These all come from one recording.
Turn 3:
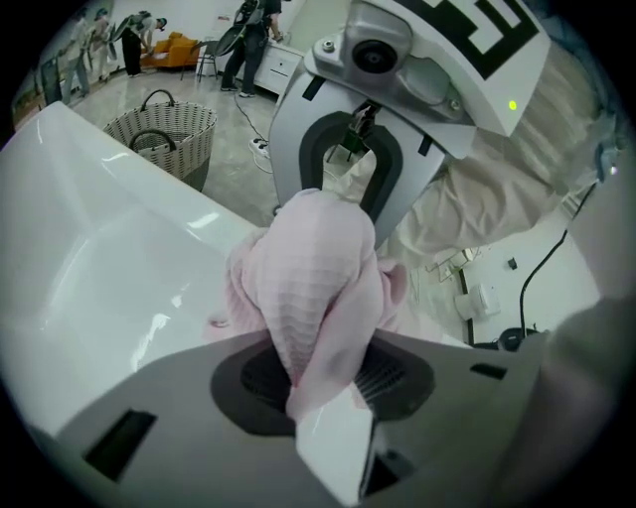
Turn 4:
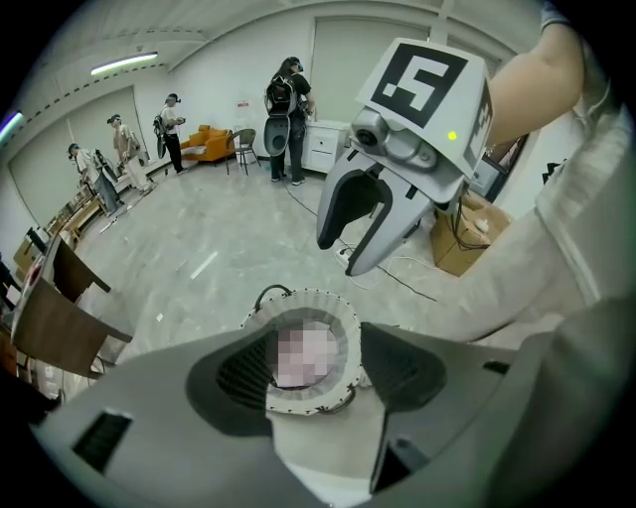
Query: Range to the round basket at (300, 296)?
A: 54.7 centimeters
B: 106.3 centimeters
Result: A
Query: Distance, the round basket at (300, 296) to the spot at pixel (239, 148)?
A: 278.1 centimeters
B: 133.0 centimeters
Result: A
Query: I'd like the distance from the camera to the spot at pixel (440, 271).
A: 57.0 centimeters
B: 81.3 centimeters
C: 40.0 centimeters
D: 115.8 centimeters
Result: D
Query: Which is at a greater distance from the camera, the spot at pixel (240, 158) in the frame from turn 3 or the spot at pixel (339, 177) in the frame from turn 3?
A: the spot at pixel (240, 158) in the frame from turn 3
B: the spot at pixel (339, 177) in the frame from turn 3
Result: B
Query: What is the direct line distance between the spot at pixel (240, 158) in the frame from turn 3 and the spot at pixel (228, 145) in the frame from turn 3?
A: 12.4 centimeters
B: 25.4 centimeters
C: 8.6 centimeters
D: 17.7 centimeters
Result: D
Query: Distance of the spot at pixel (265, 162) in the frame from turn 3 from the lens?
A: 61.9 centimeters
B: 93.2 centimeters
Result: B
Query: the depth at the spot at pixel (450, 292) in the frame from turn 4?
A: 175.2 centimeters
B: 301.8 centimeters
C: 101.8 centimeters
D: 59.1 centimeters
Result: C
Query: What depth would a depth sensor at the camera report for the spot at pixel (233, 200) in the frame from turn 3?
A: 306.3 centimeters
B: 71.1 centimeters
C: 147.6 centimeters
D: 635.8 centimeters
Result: B
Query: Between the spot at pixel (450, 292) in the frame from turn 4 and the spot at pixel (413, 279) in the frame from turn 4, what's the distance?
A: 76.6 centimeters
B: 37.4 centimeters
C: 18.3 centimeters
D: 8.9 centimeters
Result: B
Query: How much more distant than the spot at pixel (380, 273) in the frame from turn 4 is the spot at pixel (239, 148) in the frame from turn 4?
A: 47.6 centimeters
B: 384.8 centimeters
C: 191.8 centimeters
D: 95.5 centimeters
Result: D
